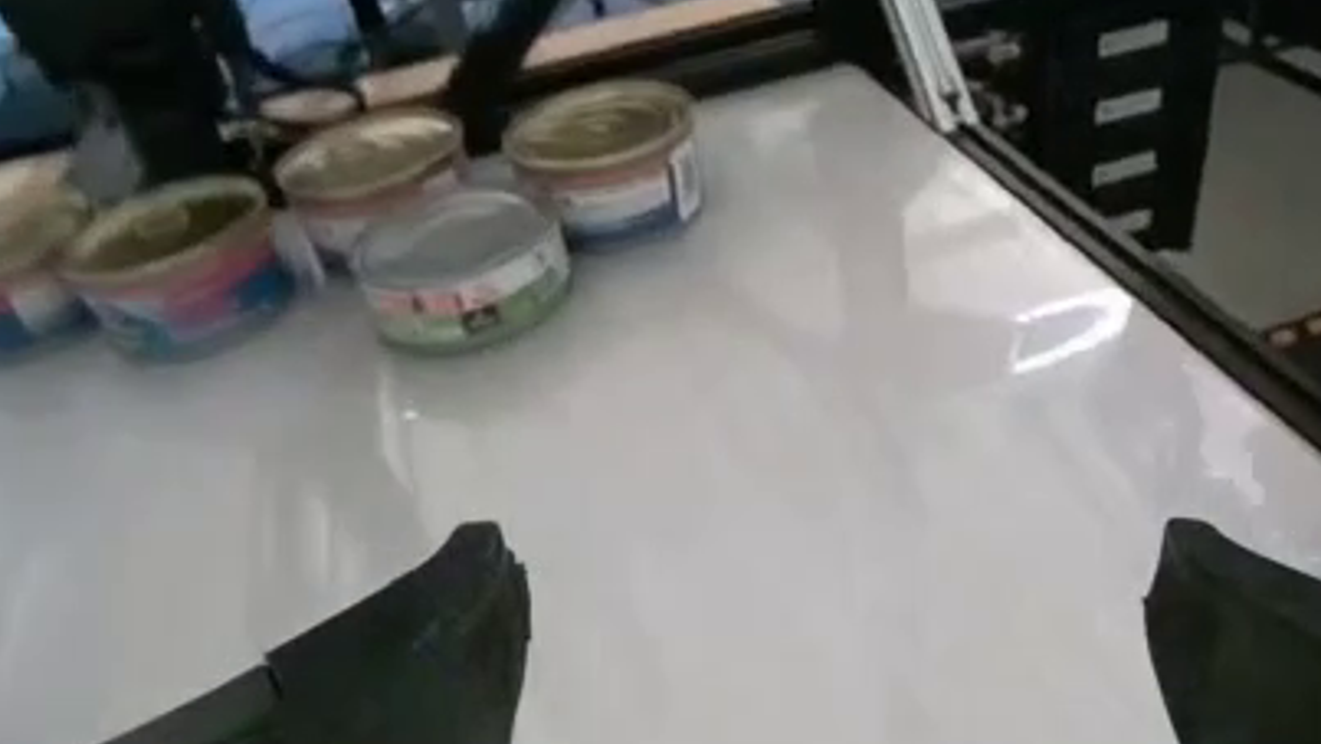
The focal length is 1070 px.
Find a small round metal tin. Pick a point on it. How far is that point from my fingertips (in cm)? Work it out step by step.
Where the fingertips would meet: at (837, 583), depth ≈ 11.0 cm
Small round metal tin: at (460, 260), depth ≈ 41.1 cm
Forward = object depth - fingertip depth = 41.1 - 11.0 = 30.1 cm
Right of the fingertips ≈ -11.8 cm
Down from the fingertips ≈ -7.2 cm
Total distance = √(forward² + right² + down²) = √(30.1² + (-11.8)² + (-7.2)²) = 33.1 cm
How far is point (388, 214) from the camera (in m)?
0.46
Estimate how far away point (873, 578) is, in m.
0.30
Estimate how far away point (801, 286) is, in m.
0.42
